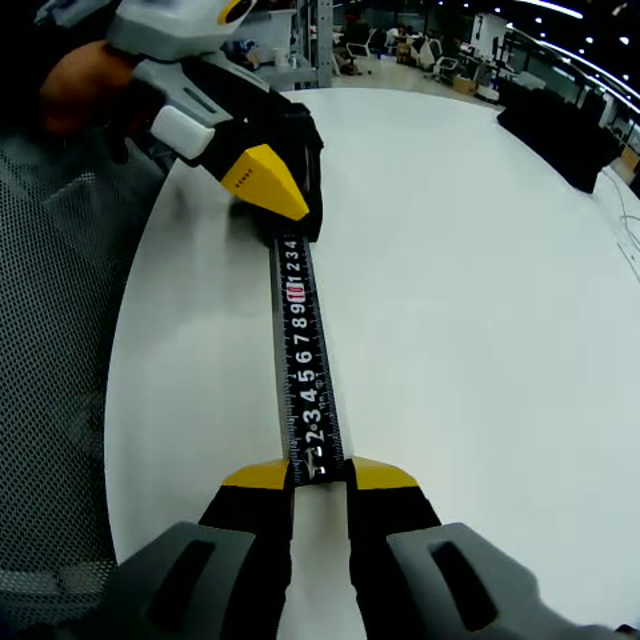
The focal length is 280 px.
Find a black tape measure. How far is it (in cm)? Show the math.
Location: (306, 390)
Edge pixels: (277, 362), (325, 354)
Span in pixels = √((325 - 277)² + (362 - 354)²) = 49 px
Actual span ≈ 2.3 cm
Depth = focal length × actual span / span in pixels = 280 × 2.3 / 49 = 13.1 cm
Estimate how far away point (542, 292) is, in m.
0.167
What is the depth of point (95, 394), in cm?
14.8
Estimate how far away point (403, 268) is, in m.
0.178
